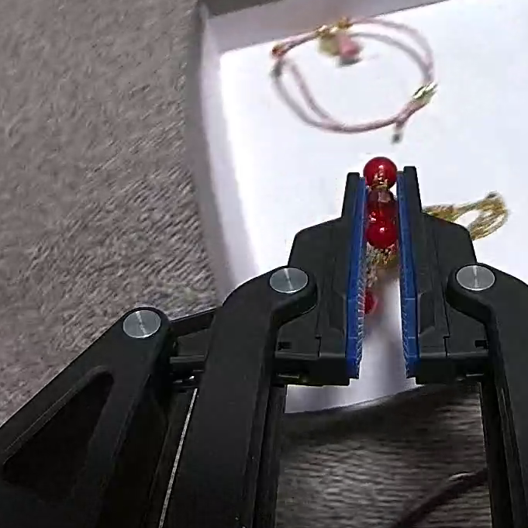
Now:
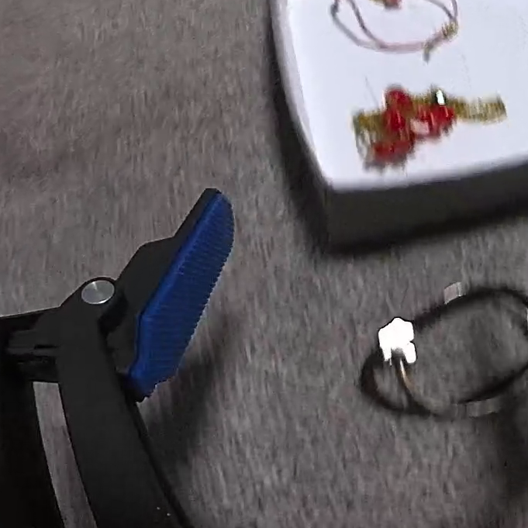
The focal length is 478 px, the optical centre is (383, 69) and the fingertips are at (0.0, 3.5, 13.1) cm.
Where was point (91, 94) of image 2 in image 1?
[8, 220]
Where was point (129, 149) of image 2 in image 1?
[55, 299]
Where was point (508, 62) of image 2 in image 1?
[502, 131]
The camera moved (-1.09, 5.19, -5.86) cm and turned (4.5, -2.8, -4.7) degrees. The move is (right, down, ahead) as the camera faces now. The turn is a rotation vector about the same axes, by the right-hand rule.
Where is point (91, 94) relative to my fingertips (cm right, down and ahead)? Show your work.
In image 1: (8, 220)
Lens distortion: too large to triangulate
Depth by eye ≈ 21.6 cm
Right of the camera ≈ -15.2 cm
Down from the camera ≈ 1.3 cm
From the fingertips = (right, down, depth) - fingertips = (-15.2, 1.3, 21.6) - (0.0, 3.5, 13.1) = (-15.2, -2.2, 8.5) cm
If I closed now, would that point be between the fingertips? no
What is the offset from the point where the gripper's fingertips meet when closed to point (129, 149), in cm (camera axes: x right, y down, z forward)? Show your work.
In image 1: (55, 299)
Lens distortion: too large to triangulate
Depth by eye ≈ 19.1 cm
Right of the camera ≈ -11.4 cm
Down from the camera ≈ 3.6 cm
From the fingertips = (right, down, depth) - fingertips = (-11.4, 3.6, 19.1) - (0.0, 3.5, 13.1) = (-11.4, 0.1, 6.0) cm
If I closed now, would that point be between the fingertips? no
